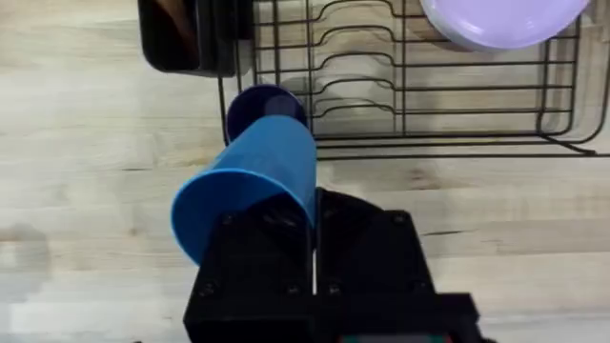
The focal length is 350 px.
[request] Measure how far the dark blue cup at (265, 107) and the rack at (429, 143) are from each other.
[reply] ~20.5 centimetres.
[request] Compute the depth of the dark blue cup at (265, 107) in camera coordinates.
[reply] ~38.8 centimetres.
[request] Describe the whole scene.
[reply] A black gripper reaches in from the bottom of the view and holds a bright blue cup, with a darker blue cup just beyond it. A black wire rack with a pale purple dish on it stands on a light wood-grain surface. A black container sits at the rack's left end.
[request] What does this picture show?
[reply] A black gripper holds a blue cup over a light wooden surface, next to a black wire dish rack.
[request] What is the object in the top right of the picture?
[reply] A light purple plate
